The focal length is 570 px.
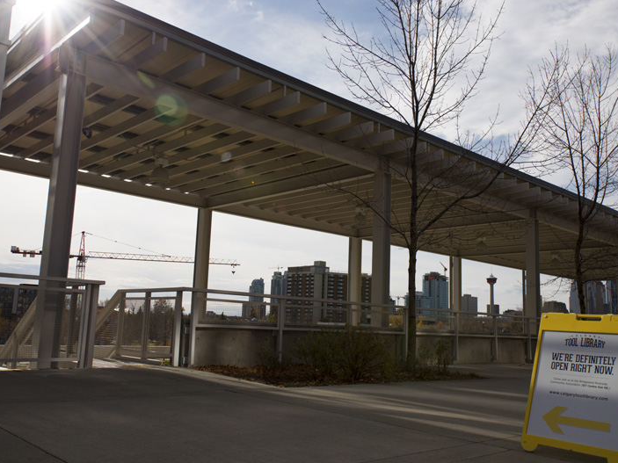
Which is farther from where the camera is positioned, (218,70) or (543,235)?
(543,235)

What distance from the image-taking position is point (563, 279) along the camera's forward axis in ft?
63.6

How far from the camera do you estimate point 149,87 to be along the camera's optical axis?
1148 centimetres

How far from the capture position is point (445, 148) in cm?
1603

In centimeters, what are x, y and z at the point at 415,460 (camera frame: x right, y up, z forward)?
(77, -167, 418)

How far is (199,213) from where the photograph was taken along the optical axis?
2229 centimetres

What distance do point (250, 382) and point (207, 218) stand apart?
46.5 feet

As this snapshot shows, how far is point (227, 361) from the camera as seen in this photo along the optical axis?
1048 centimetres

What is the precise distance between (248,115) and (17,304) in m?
6.88

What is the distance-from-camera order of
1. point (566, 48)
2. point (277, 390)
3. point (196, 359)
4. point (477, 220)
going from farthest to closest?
point (477, 220) > point (566, 48) > point (196, 359) > point (277, 390)

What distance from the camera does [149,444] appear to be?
13.8 feet

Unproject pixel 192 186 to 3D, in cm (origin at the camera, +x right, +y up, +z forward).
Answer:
(-420, 161, 2047)

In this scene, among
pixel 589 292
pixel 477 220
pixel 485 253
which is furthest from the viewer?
pixel 485 253

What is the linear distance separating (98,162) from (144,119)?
17.2 ft

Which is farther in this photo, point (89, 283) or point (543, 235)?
point (543, 235)

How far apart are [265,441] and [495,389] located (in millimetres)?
6212

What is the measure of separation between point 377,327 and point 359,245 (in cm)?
1505

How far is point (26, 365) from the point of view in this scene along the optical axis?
900cm

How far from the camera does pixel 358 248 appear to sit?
28.4 meters

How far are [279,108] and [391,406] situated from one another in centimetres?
786

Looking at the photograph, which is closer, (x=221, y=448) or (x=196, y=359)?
(x=221, y=448)

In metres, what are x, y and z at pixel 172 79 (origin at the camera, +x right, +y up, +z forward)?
(-2.76, 3.07, 11.55)

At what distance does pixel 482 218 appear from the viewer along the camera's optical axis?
70.1 feet
